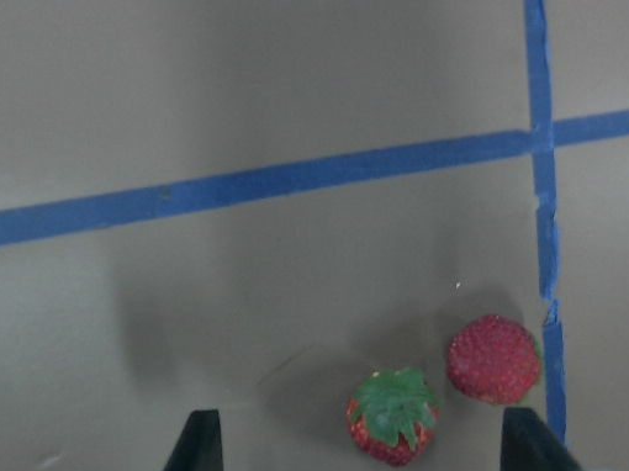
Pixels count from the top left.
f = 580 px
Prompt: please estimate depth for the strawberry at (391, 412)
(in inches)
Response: 7.2 in

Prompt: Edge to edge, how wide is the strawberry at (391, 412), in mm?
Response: 28 mm

